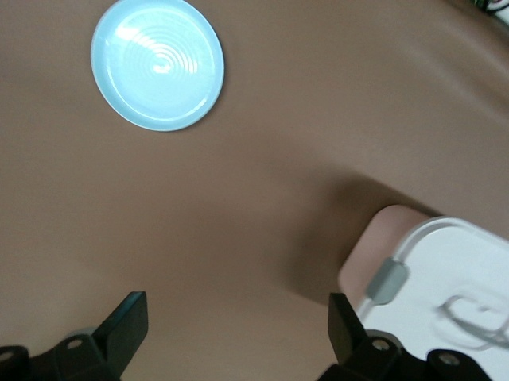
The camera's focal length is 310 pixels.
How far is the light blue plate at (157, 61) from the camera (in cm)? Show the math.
Actual size ≈ 18.6 cm
Opposite edges: (91, 65), (223, 65)
Size in pixels = 223 - 91 = 132 px
Distance = focal length · actual size / size in pixels = 310 · 18.6 / 132 = 43.7 cm
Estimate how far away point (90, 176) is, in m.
0.495
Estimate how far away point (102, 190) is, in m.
0.503
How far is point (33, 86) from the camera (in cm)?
45.0
